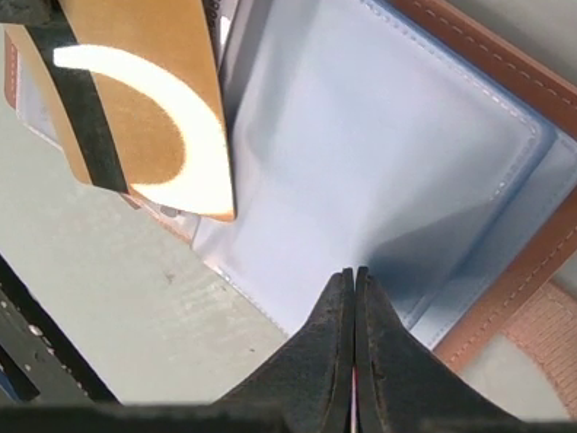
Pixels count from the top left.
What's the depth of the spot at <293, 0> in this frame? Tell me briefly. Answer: The depth of the spot at <293, 0> is 130 mm.
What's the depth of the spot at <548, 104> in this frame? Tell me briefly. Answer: The depth of the spot at <548, 104> is 115 mm.
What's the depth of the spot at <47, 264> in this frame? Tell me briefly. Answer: The depth of the spot at <47, 264> is 253 mm.
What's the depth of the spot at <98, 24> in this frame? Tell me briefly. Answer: The depth of the spot at <98, 24> is 146 mm.
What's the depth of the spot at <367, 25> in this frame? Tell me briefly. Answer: The depth of the spot at <367, 25> is 123 mm.
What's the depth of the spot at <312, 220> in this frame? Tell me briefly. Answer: The depth of the spot at <312, 220> is 154 mm.
